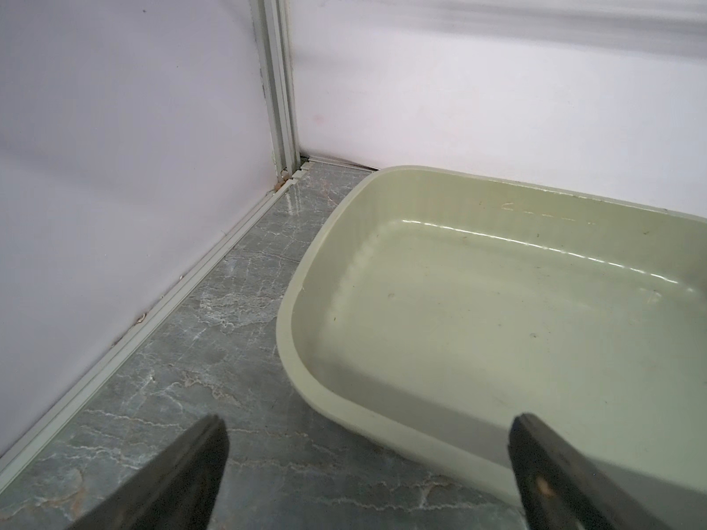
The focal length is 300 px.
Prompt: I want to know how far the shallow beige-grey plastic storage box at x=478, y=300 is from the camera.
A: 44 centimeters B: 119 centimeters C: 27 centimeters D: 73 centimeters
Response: C

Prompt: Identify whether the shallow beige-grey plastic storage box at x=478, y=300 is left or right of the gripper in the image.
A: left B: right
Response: B

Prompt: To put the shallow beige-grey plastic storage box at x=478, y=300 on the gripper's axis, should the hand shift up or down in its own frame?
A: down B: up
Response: A

